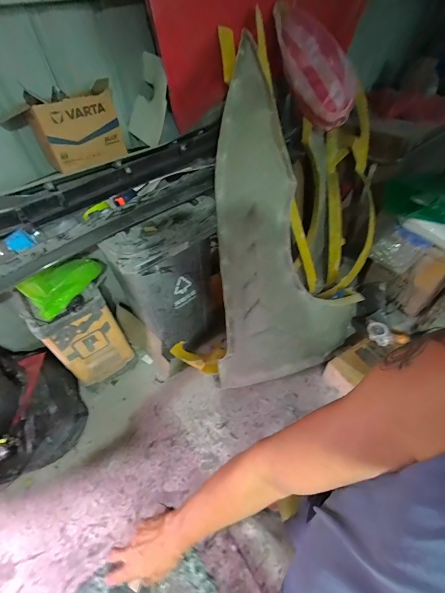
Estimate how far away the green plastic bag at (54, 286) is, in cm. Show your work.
Edge pixels: (37, 313), (100, 262)
Physical size ≈ 32.8 cm
Size in the image = √((100 - 37)² + (313 - 262)²) = 81 px
Focal length ≈ 290 px
Depth = focal length · physical size / size in the image = 290 · 32.8 / 81 = 117.4 cm
